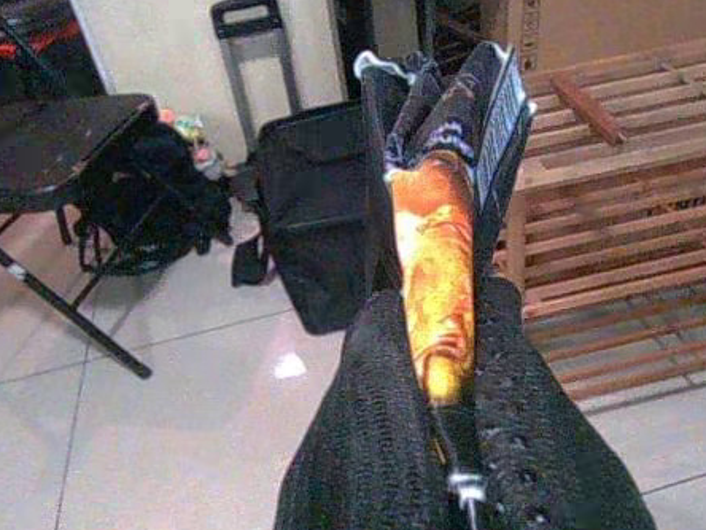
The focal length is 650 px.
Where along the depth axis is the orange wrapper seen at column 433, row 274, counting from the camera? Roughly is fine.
8 cm
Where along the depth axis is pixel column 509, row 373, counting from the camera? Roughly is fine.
7 cm
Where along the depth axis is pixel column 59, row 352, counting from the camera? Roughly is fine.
124 cm
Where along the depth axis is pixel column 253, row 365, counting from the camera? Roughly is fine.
114 cm
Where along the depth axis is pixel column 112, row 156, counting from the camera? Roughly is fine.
110 cm
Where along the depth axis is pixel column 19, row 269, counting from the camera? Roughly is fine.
106 cm
